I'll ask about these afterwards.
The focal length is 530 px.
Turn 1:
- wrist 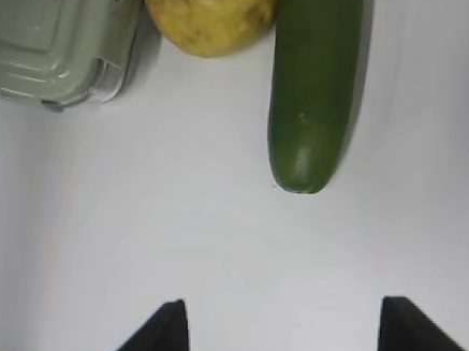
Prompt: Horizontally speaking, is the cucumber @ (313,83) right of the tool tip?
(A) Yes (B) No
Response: (A)

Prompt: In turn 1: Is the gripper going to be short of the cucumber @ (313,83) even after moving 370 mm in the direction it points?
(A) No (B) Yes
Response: (A)

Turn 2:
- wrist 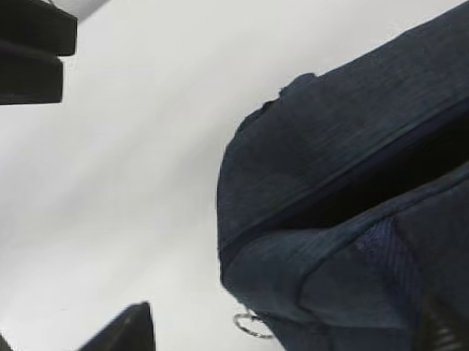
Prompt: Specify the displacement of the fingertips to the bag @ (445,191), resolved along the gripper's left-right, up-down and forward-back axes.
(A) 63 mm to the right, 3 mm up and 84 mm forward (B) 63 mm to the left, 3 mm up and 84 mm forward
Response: (A)

